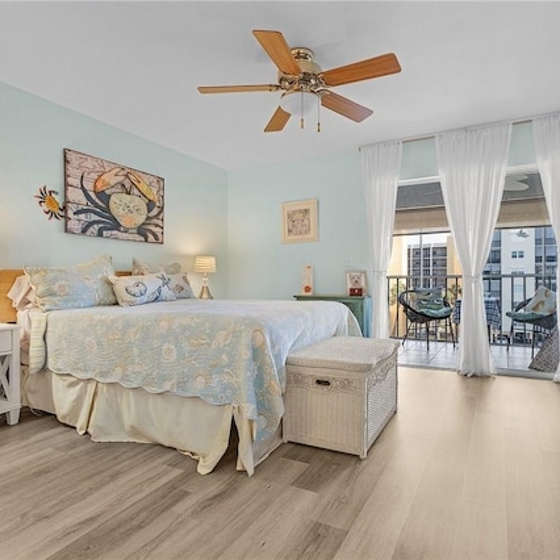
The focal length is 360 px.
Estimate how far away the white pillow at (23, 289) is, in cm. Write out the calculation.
Opposite edges: (22, 274), (22, 309)
Real size ≈ 27.5 cm
Size in the image = 309 - 274 = 35 px
Depth = focal length × real size / size in the image = 360 × 27.5 / 35 = 282.9 cm
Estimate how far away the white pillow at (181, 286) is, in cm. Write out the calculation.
Opposite edges: (175, 273), (185, 298)
Real size ≈ 27.2 cm
Size in the image = √((185 - 175)² + (298 - 273)²) = 27 px
Depth = focal length × real size / size in the image = 360 × 27.2 / 27 = 362.7 cm
